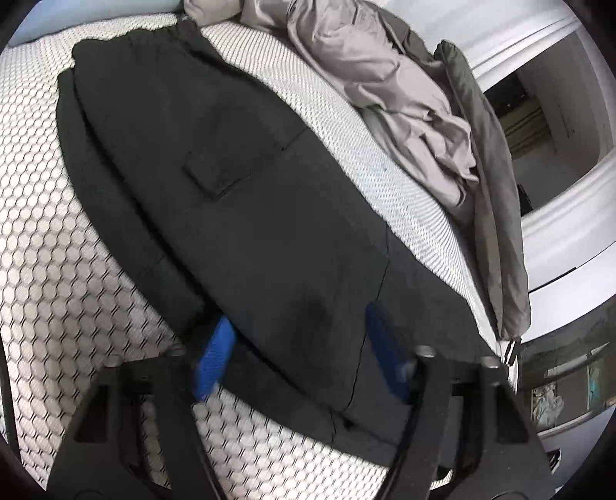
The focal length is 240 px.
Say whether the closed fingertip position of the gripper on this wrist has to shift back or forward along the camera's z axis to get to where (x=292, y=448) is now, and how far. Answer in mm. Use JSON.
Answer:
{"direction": "back", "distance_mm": 23}

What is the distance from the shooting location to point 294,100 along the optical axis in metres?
0.300

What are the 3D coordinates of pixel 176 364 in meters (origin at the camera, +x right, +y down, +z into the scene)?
(-0.043, 0.041, 0.068)

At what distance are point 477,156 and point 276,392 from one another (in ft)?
2.196

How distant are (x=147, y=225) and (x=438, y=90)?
64.8cm

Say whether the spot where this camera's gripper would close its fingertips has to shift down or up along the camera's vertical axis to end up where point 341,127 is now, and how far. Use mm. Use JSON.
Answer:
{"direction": "up", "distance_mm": 231}

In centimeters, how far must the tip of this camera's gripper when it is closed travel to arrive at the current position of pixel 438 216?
52.6

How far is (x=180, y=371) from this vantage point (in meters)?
0.064

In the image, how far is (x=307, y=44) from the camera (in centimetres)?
36.1

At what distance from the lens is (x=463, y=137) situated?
0.414 m

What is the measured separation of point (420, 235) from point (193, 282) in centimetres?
38.4

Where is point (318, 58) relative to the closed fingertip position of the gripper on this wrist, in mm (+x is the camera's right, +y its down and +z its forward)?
(37, -424, 249)

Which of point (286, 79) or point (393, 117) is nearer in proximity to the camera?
point (286, 79)

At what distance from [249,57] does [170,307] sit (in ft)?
1.232

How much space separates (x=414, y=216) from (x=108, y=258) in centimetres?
44.1

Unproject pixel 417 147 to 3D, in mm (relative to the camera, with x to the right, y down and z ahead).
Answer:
(246, -209, 430)

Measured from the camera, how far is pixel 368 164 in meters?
0.363

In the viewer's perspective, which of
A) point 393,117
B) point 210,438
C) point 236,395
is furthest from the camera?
point 393,117

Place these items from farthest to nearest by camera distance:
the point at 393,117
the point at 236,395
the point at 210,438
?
the point at 393,117 > the point at 236,395 > the point at 210,438

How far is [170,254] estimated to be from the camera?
115 millimetres

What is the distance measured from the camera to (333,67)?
38.9cm

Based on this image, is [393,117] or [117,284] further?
[393,117]

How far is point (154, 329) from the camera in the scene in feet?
0.317

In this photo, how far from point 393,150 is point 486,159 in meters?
0.297

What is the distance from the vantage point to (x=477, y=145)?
46.2 cm

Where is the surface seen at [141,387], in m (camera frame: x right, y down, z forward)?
(-0.054, 0.047, 0.056)

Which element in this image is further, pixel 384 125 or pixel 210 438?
pixel 384 125
